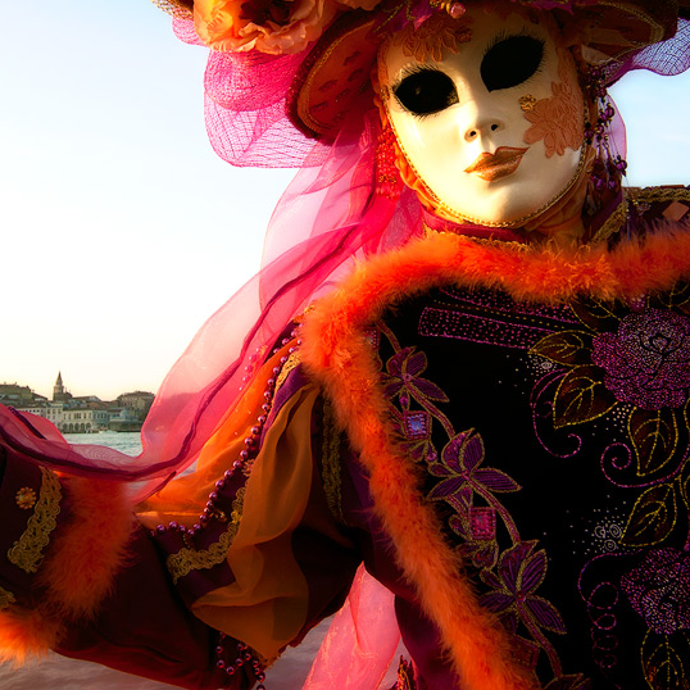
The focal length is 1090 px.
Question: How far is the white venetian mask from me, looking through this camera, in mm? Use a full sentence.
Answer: Seen from the camera, the white venetian mask lies at a depth of 1082 millimeters.

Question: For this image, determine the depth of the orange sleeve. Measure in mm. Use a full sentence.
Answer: By my estimate, the orange sleeve is 1014 millimeters from the camera.

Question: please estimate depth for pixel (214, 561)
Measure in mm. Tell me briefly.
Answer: The distance between the lens and pixel (214, 561) is 1009 millimeters.

